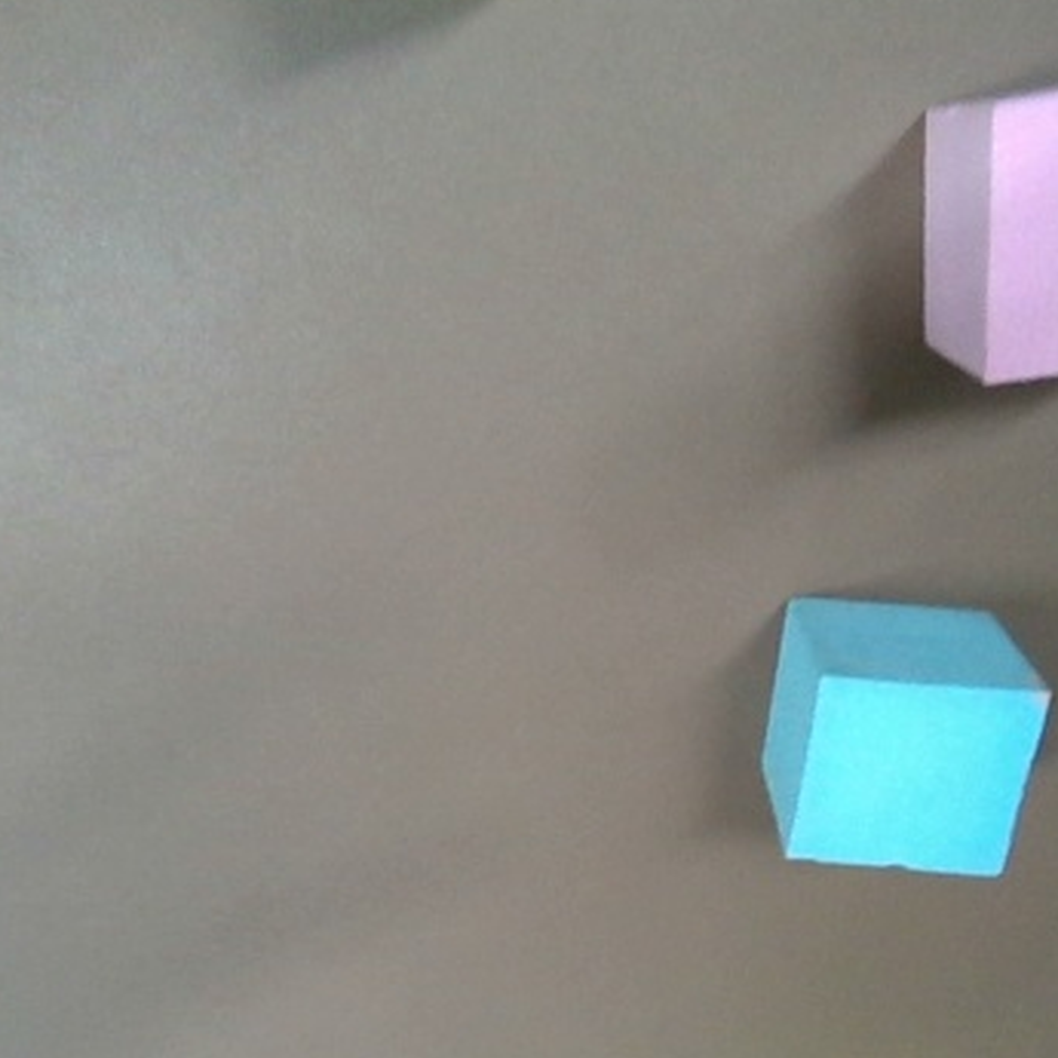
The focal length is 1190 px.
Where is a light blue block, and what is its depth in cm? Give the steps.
Position in the image: (900, 740)
Endpoints: (768, 724), (1036, 749)
Size in pixels = sqrt((1036 - 768)**2 + (749 - 724)**2) = 269 px
Physical size ~ 7.6 cm
Distance from the camera = focal length * physical size / size in pixels = 1190 * 7.6 / 269 = 33.6 cm
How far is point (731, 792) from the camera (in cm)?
40.1
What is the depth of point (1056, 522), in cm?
35.1
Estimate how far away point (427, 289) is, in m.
0.338
